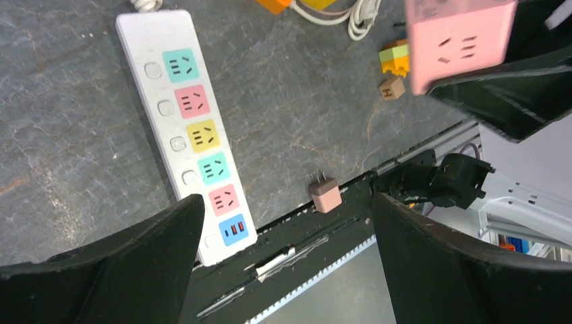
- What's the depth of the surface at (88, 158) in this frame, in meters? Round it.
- 0.32 m
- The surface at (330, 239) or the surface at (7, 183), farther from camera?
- The surface at (330, 239)
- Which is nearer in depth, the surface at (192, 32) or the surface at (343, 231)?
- The surface at (192, 32)
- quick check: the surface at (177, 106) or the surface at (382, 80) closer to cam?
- The surface at (177, 106)
